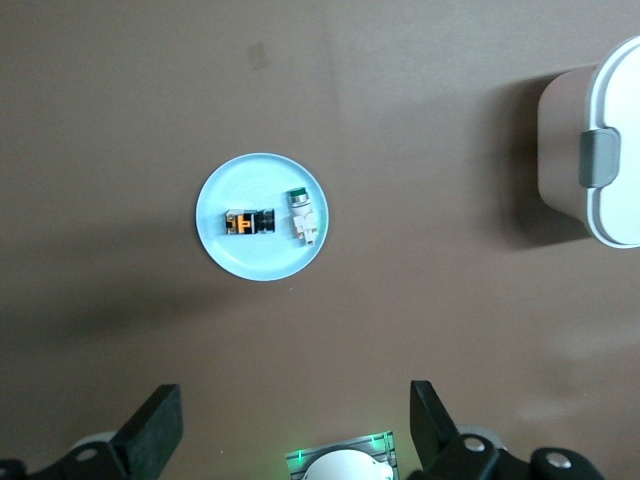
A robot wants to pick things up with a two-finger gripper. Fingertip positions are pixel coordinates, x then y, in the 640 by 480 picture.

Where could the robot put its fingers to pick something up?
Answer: [[286, 219], [320, 211]]

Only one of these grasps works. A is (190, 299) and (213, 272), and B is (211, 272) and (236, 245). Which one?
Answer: B

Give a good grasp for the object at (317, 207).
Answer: [[272, 287], [273, 255]]

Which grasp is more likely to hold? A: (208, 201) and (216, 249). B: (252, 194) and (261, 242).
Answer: B

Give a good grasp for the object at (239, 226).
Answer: [[248, 201], [254, 237]]

